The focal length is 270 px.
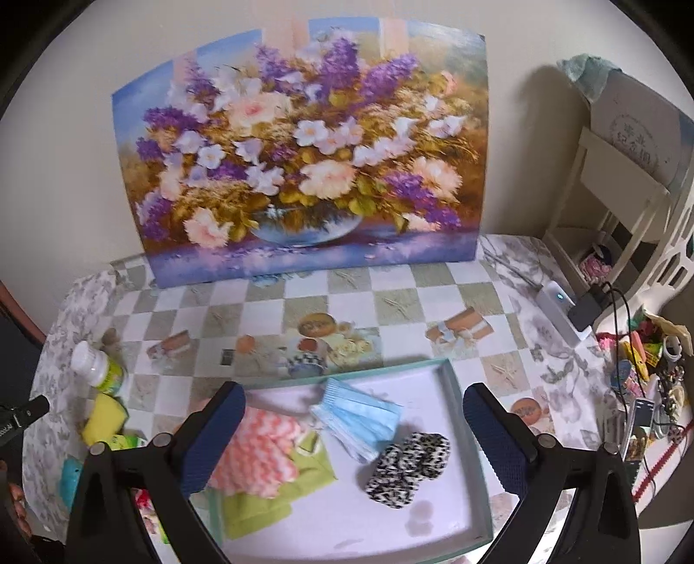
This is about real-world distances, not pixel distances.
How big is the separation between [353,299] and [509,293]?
0.844 ft

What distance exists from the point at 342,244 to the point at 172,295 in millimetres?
326

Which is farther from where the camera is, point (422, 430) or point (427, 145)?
point (427, 145)

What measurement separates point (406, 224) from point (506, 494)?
15.68 inches

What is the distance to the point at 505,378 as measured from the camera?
0.304 meters

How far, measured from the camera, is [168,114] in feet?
0.804

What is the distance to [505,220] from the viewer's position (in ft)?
1.555

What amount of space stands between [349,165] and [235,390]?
0.328m

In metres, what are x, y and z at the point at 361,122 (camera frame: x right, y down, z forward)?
(0.013, -0.242, 0.294)

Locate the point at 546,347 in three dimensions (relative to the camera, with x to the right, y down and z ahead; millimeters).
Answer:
(298, 64, 324)

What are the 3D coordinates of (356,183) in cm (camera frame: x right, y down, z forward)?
(0.7, -17.1, 34.7)

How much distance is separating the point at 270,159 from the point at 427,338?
326 millimetres

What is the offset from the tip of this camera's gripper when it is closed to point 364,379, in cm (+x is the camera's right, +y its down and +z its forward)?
(1.4, 5.0, 17.7)

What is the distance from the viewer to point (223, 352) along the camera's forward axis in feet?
1.129

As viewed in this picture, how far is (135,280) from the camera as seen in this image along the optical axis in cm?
44.4

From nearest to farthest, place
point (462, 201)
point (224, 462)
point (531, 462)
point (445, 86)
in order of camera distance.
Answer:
point (531, 462), point (224, 462), point (445, 86), point (462, 201)

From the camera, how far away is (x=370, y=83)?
259mm

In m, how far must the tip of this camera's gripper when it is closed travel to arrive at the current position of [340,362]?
0.206

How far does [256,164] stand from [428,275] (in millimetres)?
310

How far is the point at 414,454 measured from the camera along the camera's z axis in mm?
226

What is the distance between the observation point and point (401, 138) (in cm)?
30.8

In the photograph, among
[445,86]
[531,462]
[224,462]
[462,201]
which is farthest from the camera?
[462,201]

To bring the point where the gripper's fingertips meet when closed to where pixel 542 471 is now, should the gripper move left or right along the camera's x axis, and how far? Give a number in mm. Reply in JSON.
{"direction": "right", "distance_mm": 52}

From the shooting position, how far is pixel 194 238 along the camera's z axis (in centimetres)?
37.4

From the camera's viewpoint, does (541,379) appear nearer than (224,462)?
No

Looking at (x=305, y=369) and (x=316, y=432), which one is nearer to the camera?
(x=316, y=432)

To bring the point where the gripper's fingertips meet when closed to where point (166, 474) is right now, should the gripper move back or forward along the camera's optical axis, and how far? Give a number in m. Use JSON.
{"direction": "back", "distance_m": 0.082}
